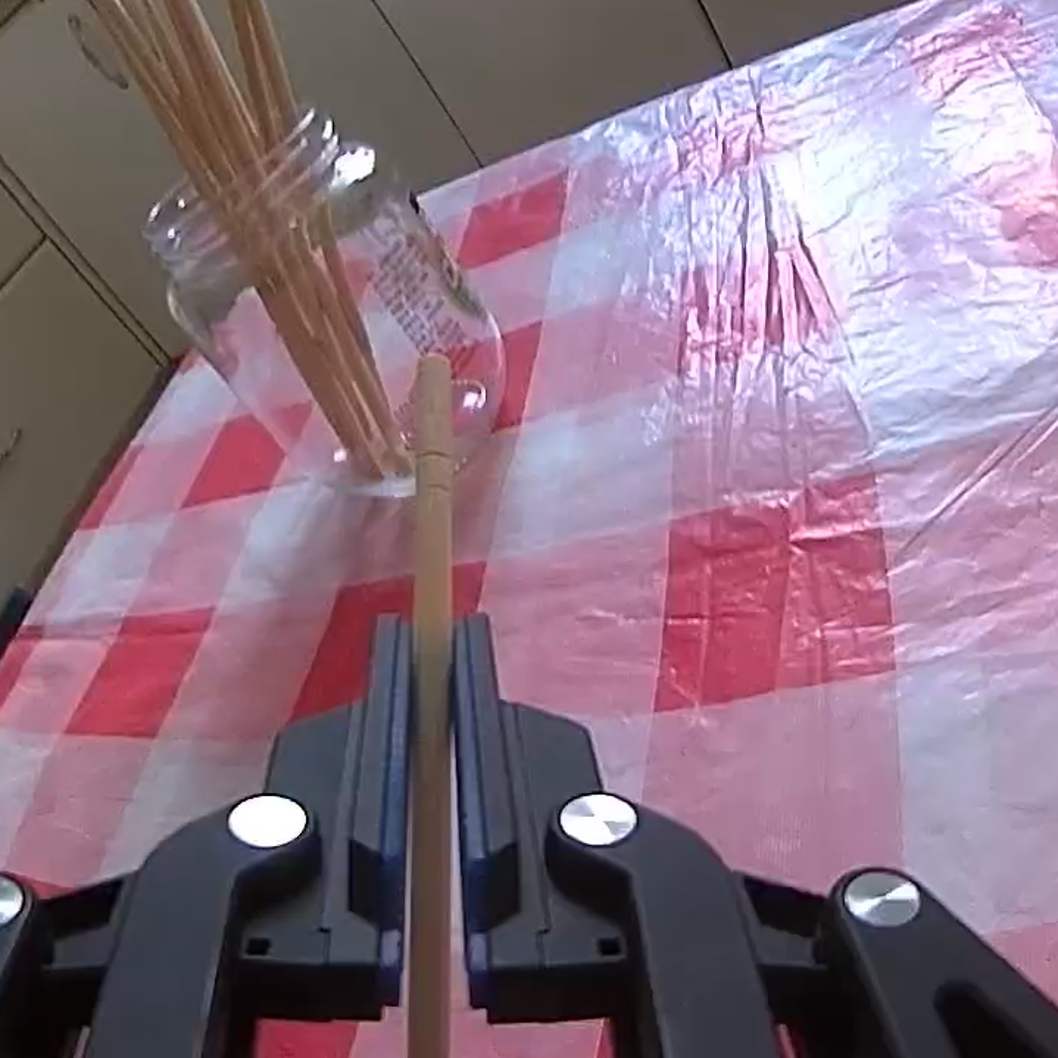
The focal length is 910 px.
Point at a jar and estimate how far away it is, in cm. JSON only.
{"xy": [324, 199], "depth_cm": 24.8}
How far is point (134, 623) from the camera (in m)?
0.334
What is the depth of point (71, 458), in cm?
143.1
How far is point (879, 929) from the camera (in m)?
0.062
